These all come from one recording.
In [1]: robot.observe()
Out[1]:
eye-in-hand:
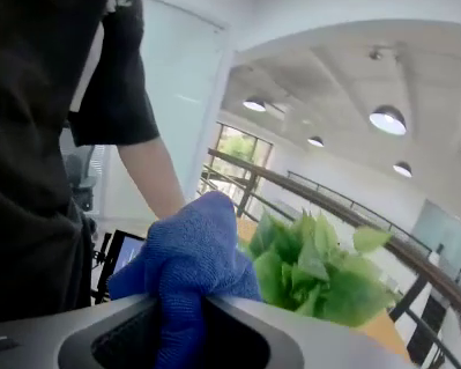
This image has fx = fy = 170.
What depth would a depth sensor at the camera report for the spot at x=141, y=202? approximately 1.88 m
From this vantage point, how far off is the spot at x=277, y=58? approximately 3.71 m
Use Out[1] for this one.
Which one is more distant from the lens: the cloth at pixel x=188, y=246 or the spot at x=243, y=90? the spot at x=243, y=90
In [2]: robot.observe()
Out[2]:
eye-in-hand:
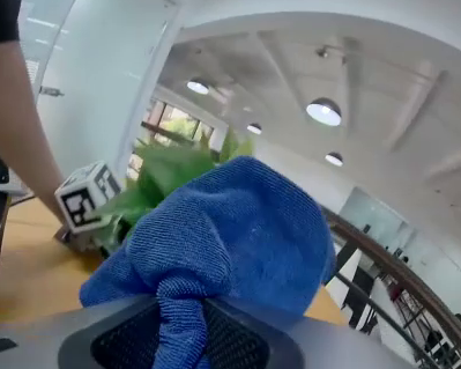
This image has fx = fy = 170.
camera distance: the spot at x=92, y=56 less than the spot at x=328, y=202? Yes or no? yes
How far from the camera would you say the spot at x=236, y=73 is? approximately 4.67 m
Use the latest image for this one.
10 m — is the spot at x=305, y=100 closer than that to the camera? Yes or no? yes
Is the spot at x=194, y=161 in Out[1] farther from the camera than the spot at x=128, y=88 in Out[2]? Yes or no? yes
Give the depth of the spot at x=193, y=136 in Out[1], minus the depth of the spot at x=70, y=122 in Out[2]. 0.74 m
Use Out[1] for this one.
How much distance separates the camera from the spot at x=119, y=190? approximately 1.67 m
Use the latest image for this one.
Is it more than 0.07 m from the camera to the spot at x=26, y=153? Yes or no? yes
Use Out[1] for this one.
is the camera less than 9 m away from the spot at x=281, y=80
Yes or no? yes
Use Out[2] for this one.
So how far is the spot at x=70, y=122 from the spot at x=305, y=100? approximately 5.57 m
